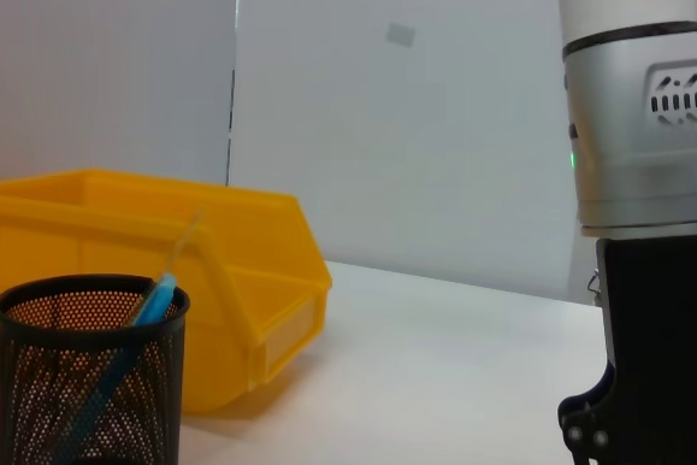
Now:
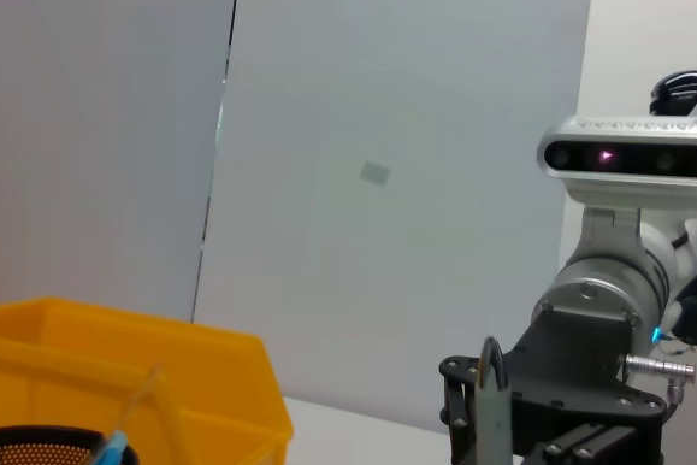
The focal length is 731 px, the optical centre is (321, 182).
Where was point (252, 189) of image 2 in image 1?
[276, 59]
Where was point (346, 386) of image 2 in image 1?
[379, 246]
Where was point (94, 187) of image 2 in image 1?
[119, 60]
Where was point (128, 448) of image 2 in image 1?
[177, 288]
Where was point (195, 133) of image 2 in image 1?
[215, 2]
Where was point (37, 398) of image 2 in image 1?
[87, 255]
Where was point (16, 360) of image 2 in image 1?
[62, 221]
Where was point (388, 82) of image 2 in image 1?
out of view
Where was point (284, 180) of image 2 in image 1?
[308, 47]
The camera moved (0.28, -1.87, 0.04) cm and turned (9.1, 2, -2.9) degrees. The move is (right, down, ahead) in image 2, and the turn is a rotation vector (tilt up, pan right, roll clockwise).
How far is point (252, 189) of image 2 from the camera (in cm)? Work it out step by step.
In image 1: (276, 59)
Lens distortion: small
Without the rotation = (276, 59) rotated by (-9.1, -2, 2.9) degrees = (254, 173)
Disparity in y = 173 - 189 = -16 px
Pixels from centre = 173 - 182 = -9 px
Depth = (focal length * move down - pixels from centre * move ahead) / disparity = (731 * (-1.87) - (-9) * 0.04) / (-16) = (-1366.97 - (-0.36)) / (-16) = -1366.61 / (-16) = 85.4 cm
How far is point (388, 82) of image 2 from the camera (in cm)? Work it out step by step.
In image 1: out of view, so can't triangulate
Estimated depth ~ 82.6 cm
